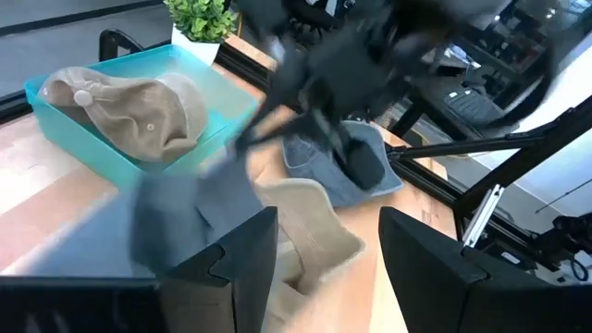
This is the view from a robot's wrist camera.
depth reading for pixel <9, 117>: 37.0 centimeters
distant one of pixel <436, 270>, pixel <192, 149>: pixel <192, 149>
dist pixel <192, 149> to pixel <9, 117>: 22.7 centimeters
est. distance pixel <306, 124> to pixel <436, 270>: 20.1 centimeters
